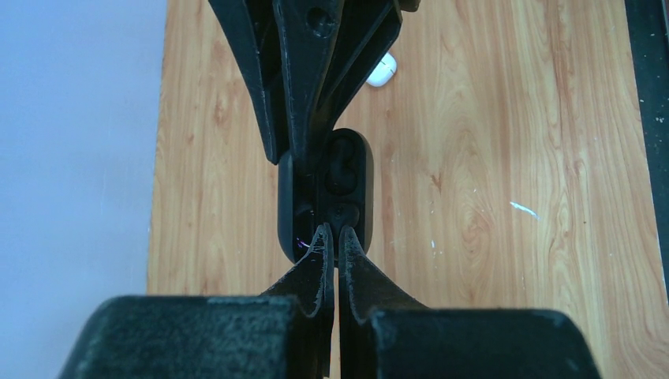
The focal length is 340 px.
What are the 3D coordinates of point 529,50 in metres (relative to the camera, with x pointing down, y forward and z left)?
(-0.164, 0.389, -0.218)

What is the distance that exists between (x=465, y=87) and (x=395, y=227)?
0.629 ft

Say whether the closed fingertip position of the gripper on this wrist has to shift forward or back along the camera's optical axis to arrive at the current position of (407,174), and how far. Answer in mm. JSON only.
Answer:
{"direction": "forward", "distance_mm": 280}

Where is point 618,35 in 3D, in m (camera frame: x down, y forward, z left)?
(-0.166, 0.356, -0.292)

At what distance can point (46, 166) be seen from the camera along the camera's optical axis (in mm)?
470

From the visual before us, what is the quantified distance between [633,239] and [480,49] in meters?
0.262

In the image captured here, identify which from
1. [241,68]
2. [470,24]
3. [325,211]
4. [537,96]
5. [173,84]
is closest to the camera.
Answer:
[241,68]

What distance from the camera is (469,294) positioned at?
1.253ft

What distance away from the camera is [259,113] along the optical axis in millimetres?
137

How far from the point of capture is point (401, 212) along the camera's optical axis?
16.77 inches

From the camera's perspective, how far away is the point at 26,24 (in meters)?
0.461

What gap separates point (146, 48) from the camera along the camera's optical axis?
62.4cm

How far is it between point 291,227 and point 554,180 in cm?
33.0

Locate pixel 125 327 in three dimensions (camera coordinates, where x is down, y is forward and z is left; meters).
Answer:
(0.013, 0.033, 0.021)

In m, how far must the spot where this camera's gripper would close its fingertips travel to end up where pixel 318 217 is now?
0.014

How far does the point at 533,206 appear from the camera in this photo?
36.8 centimetres

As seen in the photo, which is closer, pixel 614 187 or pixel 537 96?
pixel 614 187

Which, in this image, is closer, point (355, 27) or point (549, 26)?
point (355, 27)

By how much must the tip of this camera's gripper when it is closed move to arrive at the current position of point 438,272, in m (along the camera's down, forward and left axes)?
(0.075, 0.250, -0.116)

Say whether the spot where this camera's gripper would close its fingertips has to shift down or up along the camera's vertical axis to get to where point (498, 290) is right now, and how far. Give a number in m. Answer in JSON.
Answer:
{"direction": "down", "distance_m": 0.089}

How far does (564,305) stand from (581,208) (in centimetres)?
10.2

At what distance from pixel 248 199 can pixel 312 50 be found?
445 millimetres

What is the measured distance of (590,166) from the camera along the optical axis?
35.1cm

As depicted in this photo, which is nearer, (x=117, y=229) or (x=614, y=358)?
(x=614, y=358)

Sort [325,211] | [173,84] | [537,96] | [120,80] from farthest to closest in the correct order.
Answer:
[173,84] → [120,80] → [537,96] → [325,211]

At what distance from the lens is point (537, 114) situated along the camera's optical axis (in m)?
0.377

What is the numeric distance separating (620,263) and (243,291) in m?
0.461
